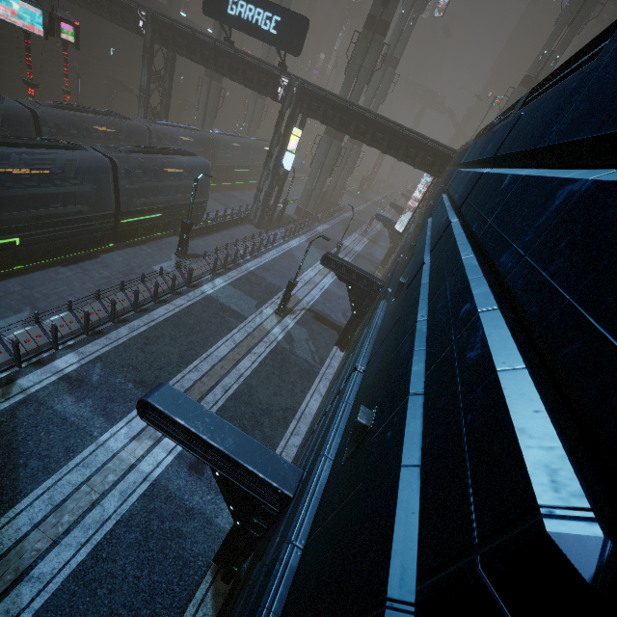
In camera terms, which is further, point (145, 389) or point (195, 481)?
point (145, 389)

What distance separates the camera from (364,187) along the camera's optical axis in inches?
2766

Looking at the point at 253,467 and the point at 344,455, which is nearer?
the point at 344,455

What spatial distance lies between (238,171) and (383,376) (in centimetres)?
3901

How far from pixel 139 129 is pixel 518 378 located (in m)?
31.0

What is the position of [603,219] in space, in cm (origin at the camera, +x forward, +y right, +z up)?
(140, 134, 41)

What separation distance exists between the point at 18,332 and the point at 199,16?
80.1 m

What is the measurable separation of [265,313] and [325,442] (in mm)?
13333

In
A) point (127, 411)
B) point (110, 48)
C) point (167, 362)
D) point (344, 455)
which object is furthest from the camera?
point (110, 48)

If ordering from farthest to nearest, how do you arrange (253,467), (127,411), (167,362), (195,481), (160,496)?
1. (167,362)
2. (127,411)
3. (195,481)
4. (160,496)
5. (253,467)

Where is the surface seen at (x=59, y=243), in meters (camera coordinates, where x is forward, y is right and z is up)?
(15.16, -12.25, 3.20)

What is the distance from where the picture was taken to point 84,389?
10836 millimetres

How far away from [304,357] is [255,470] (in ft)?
36.1

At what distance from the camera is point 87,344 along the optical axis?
12.3 meters

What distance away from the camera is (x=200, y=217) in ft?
80.4

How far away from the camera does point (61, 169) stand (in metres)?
15.2

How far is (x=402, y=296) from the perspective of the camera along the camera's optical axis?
27.8 feet

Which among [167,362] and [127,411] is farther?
[167,362]

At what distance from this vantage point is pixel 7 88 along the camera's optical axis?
96.1 ft

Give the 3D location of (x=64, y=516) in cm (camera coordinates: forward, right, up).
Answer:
(801, -634, -539)

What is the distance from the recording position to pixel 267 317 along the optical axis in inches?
727

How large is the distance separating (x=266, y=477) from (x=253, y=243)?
20.9 m

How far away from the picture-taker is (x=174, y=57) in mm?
28094
